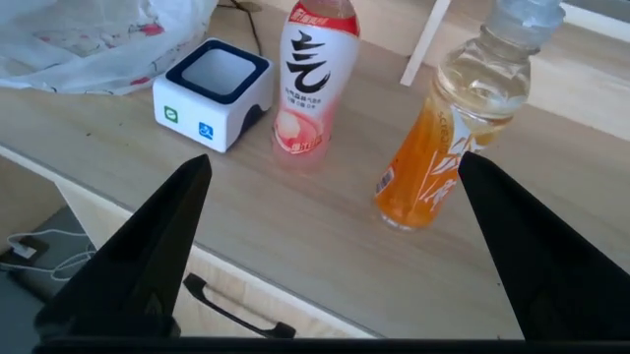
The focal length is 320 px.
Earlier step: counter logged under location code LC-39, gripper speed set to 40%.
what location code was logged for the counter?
LC-39
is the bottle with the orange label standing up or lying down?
standing upright
How far off is the white barcode scanner at pixel column 213, row 93 from whoever took this picture in millimeters?
Approximately 344 mm.
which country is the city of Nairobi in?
Kenya
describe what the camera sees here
Two drink bottles, a small white and dark blue payment scanner and a white plastic bag sit on a light wood surface, with black gripper fingers in the foreground.
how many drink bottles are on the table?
two
